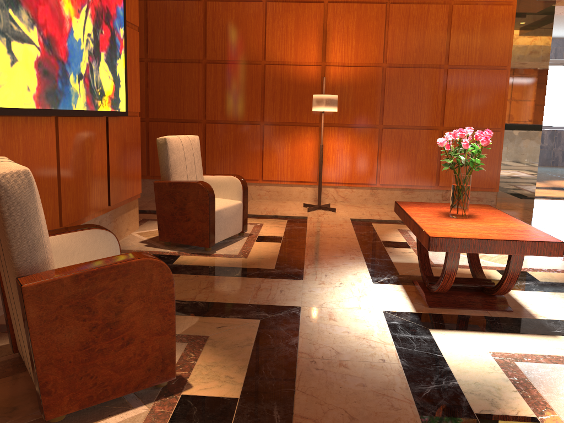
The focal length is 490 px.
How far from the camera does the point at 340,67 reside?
6467mm

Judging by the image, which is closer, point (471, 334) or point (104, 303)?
point (104, 303)

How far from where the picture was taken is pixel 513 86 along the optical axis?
640 centimetres

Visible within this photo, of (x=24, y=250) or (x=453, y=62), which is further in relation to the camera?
(x=453, y=62)

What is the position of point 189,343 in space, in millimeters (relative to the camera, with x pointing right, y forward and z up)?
(-475, 2497, -778)

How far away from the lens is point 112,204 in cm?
417

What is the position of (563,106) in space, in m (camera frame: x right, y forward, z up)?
(7.88, 13.65, 2.39)

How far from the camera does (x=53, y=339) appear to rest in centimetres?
175

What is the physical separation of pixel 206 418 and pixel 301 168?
4.99 meters

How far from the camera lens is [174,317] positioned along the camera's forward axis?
2.03m

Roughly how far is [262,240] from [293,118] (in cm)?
250

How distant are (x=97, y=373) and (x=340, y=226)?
374cm

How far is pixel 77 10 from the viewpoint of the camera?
3326mm

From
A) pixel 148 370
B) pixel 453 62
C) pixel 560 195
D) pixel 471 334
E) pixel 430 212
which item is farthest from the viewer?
pixel 560 195

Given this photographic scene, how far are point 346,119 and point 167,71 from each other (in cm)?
252

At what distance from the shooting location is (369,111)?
21.4ft

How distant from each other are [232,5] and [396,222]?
3.52 metres

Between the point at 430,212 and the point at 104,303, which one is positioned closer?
the point at 104,303

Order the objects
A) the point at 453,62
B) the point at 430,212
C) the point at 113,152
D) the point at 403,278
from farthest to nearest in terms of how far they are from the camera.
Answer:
the point at 453,62 > the point at 113,152 > the point at 403,278 > the point at 430,212

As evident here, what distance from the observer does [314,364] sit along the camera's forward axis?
7.62ft

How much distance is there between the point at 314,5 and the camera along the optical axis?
6.37 m

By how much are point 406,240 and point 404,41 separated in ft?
9.67

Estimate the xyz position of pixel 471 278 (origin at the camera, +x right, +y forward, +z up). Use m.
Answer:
(1.28, 3.31, -0.59)
